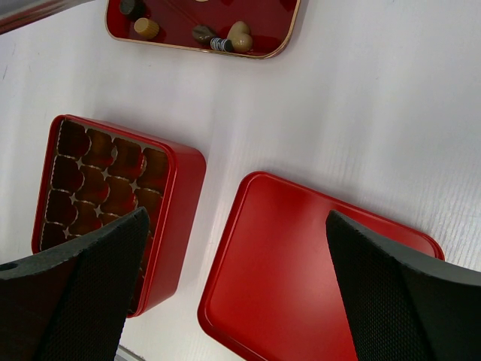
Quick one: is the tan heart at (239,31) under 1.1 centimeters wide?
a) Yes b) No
b
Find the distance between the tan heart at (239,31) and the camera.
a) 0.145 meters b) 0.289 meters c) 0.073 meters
b
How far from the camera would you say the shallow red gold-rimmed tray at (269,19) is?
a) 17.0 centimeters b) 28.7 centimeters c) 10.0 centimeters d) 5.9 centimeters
b
